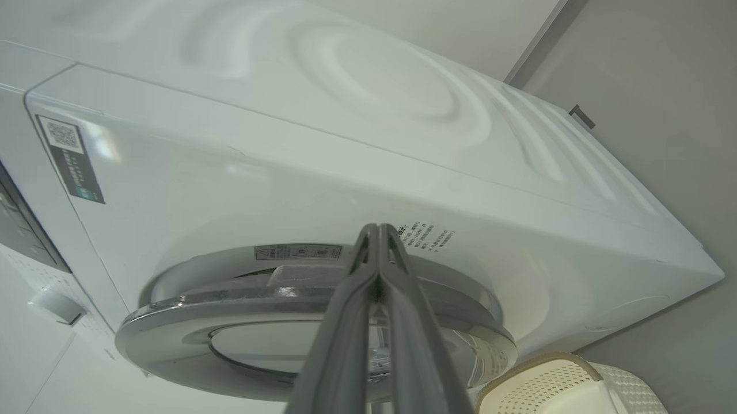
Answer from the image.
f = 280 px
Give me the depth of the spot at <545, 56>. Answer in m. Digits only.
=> 0.625
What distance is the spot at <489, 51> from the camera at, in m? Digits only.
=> 0.618
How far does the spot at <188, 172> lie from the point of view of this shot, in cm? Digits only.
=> 16.6
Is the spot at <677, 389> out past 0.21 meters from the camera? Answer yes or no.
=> yes
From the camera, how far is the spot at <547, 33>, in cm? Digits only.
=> 59.2
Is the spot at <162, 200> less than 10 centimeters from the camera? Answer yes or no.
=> no
